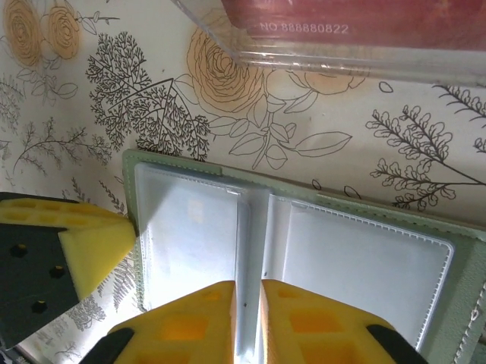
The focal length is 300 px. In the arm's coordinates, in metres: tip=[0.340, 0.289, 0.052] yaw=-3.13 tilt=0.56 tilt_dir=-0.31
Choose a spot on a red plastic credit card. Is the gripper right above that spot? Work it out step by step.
Red plastic credit card: pixel (357, 23)
Where the gripper would land: (287, 252)
Gap right in the picture ≈ 0.019 m
Gap up in the picture ≈ 0.082 m
Picture right, in the arm's axes = (cos(yaw), sin(yaw)) = (cos(-3.13), sin(-3.13)) = (-1.000, -0.012)
Picture up, in the arm's axes = (-sin(yaw), cos(yaw)) = (0.012, -1.000)
Move = gap right × picture right + gap up × picture up = 0.019 × (-1.000, -0.012) + 0.082 × (0.012, -1.000) = (-0.018, -0.082) m
Goal = tip + move = (0.340, 0.289) + (-0.018, -0.082) = (0.322, 0.207) m
Length of the move = √((-0.018)² + (-0.082)²) = 0.084 m
Lined up (within 0.02 m)? 0.084 ≥ 0.02, so no
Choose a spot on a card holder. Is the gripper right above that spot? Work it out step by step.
Card holder: pixel (357, 258)
Where the gripper would land: (287, 252)
Gap right in the picture ≈ 0.026 m
Gap up in the picture ≈ 0.005 m, ignoring height (the point only appears below the landing spot because of the viewpoint)
Picture right, in the arm's axes = (cos(yaw), sin(yaw)) = (cos(-3.13), sin(-3.13)) = (-1.000, -0.012)
Picture up, in the arm's axes = (-sin(yaw), cos(yaw)) = (0.012, -1.000)
Move = gap right × picture right + gap up × picture up = 0.026 × (-1.000, -0.012) + 0.005 × (0.012, -1.000) = (-0.026, -0.005) m
Goal = tip + move = (0.340, 0.289) + (-0.026, -0.005) = (0.314, 0.284) m
Length of the move = √((-0.026)² + (-0.005)²) = 0.026 m
Lined up (within 0.02 m)? 0.026 ≥ 0.02, so no
